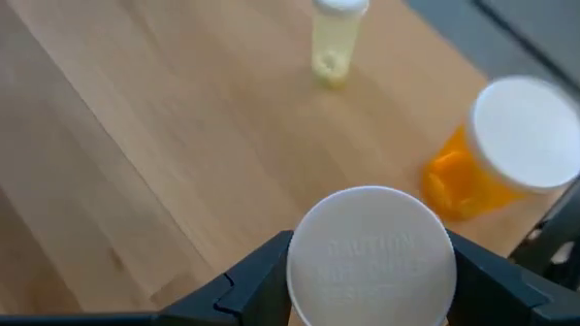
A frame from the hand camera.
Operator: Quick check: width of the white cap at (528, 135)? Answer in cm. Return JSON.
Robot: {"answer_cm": 4.4}
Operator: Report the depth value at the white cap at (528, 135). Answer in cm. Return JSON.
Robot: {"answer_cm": 11.9}
